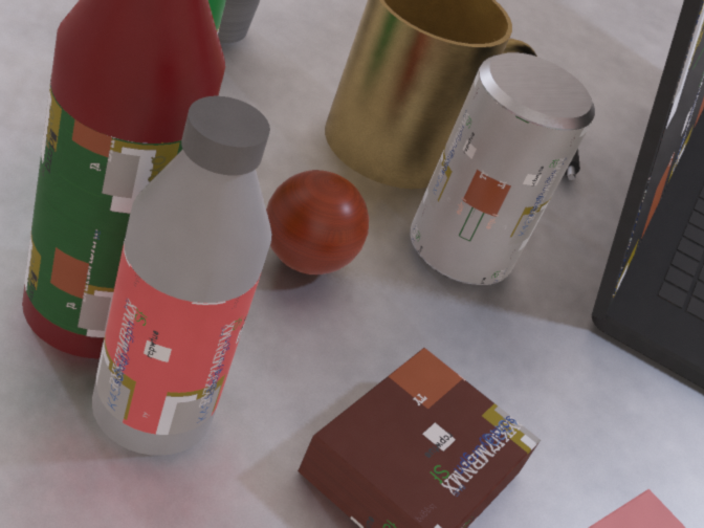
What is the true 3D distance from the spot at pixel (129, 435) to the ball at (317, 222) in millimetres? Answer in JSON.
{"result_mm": 150}

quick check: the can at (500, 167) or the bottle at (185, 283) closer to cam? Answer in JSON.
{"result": "bottle"}

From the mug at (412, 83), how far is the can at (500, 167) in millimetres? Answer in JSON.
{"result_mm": 91}

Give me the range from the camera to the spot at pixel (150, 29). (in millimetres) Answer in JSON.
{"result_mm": 394}

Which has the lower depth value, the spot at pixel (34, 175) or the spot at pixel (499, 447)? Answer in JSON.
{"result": "spot at pixel (499, 447)"}

